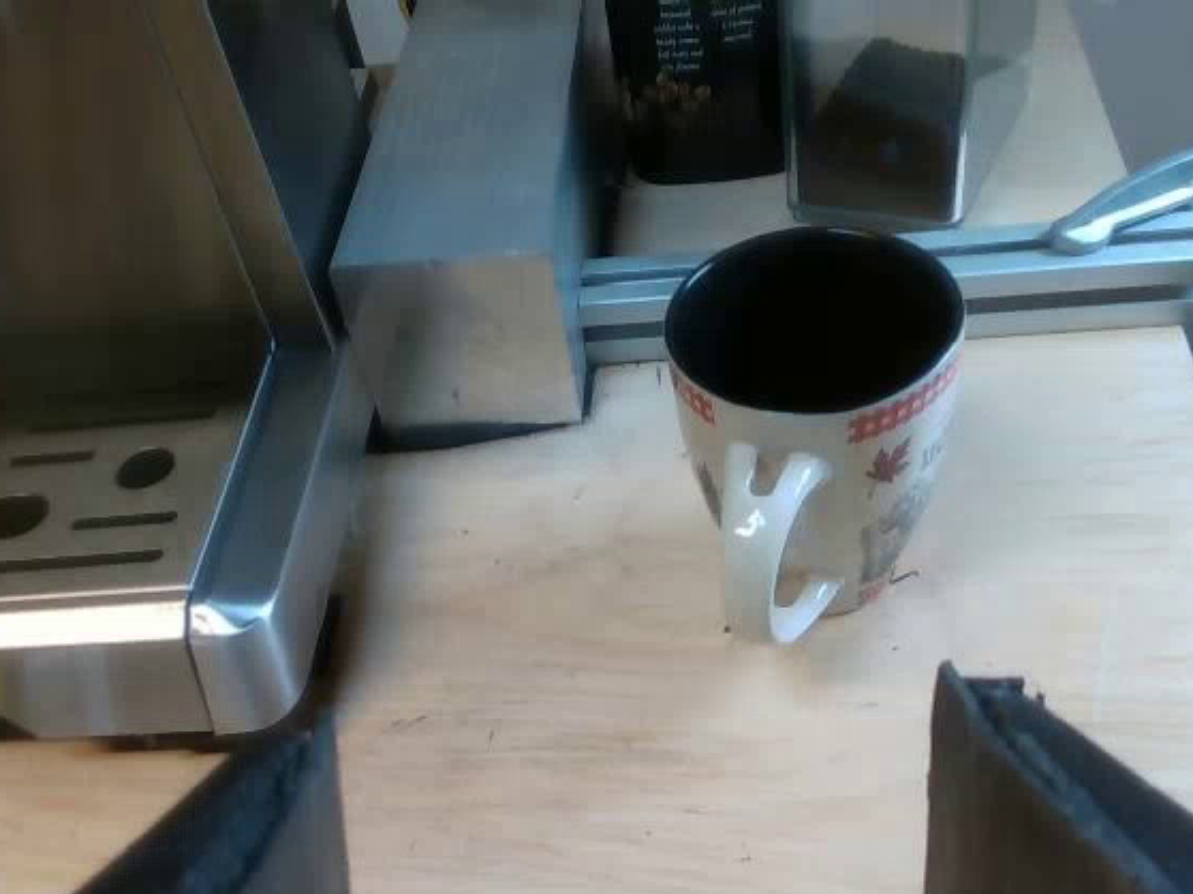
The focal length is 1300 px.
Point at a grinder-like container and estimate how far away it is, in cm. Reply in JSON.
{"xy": [881, 105], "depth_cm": 51.5}
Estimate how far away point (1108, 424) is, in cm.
45.9
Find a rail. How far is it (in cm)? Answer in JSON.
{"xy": [1080, 272], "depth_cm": 47.5}
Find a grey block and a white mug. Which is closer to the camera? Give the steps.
Grey block: at (465, 214), depth ≈ 46.1 cm
White mug: at (819, 415), depth ≈ 33.5 cm
Compare the depths: 33.5 < 46.1
Answer: white mug
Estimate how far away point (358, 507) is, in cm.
48.5
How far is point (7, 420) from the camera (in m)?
0.459
